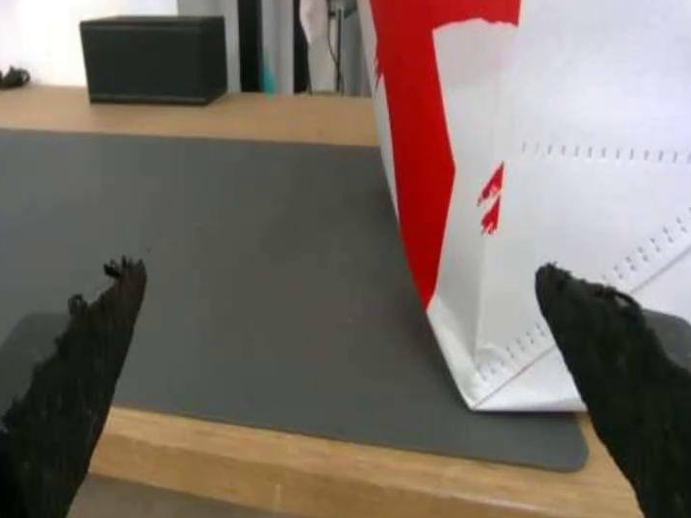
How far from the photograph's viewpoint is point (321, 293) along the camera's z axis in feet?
1.033

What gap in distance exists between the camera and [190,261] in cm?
34.5

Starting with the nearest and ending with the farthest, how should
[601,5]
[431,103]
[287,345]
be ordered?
[601,5]
[431,103]
[287,345]

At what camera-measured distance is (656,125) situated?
0.653ft

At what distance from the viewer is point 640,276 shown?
0.217 metres

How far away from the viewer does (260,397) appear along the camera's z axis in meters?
0.239

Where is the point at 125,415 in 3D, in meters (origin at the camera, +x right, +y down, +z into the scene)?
(-0.110, 0.059, 0.226)

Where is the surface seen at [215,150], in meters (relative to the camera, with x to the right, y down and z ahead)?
(-0.156, -0.097, 0.553)

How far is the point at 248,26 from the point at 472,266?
0.835m

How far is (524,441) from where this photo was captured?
0.227 metres

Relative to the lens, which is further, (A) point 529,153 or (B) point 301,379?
(B) point 301,379

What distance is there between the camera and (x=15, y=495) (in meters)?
0.071

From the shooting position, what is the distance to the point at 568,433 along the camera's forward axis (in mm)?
229

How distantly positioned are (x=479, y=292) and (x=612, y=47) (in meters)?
0.091

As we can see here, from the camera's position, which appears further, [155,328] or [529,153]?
[155,328]

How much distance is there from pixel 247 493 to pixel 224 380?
5.1 cm

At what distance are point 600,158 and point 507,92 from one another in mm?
43

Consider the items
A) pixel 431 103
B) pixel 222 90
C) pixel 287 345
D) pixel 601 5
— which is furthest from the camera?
pixel 222 90

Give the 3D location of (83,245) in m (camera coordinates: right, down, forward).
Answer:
(-0.209, -0.008, 0.359)

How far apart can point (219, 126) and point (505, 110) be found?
1.676 feet

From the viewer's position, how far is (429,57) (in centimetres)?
22.3

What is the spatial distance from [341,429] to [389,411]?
0.084 feet

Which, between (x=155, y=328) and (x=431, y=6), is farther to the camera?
(x=155, y=328)
